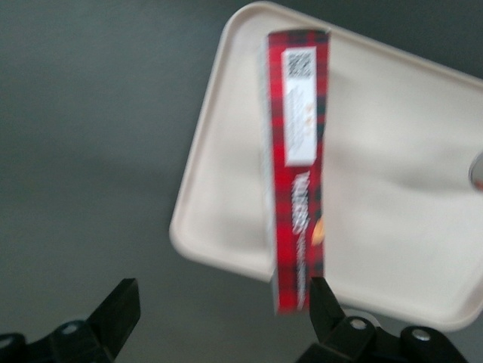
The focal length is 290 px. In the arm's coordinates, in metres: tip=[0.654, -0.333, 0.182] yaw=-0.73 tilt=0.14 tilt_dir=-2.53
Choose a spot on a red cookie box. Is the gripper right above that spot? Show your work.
Red cookie box: pixel (297, 167)
Spot straight below the gripper: (236, 188)
Gap right in the image ≈ 0.051 m
Gap up in the image ≈ 0.045 m
Image right, in the arm's axes = (cos(yaw), sin(yaw)) = (cos(-0.73), sin(-0.73)) = (0.745, -0.667)
Image up, in the arm's axes = (-sin(yaw), cos(yaw)) = (0.667, 0.745)
Move = gap right × image right + gap up × image up = 0.051 × (0.745, -0.667) + 0.045 × (0.667, 0.745) = (0.068, 0.000) m
Goal = tip + move = (0.654, -0.333) + (0.068, 0.000) = (0.722, -0.333) m
Distance to move = √(0.068² + 0.000²) = 0.068 m
Lined up (within 0.02 m)? 0.068 ≥ 0.02, so no
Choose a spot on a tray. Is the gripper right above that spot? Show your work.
Tray: pixel (226, 174)
Spot straight below the gripper: (236, 188)
Gap right in the image ≈ -0.010 m
Gap up in the image ≈ 0.016 m
Image right, in the arm's axes = (cos(yaw), sin(yaw)) = (cos(-0.73), sin(-0.73)) = (0.745, -0.667)
Image up, in the arm's axes = (-sin(yaw), cos(yaw)) = (0.667, 0.745)
Move = gap right × image right + gap up × image up = -0.010 × (0.745, -0.667) + 0.016 × (0.667, 0.745) = (0.003, 0.019) m
Goal = tip + move = (0.654, -0.333) + (0.003, 0.019) = (0.657, -0.314) m
Distance to move = √(0.003² + 0.019²) = 0.019 m
Lined up (within 0.02 m)? 0.019 < 0.02, so yes
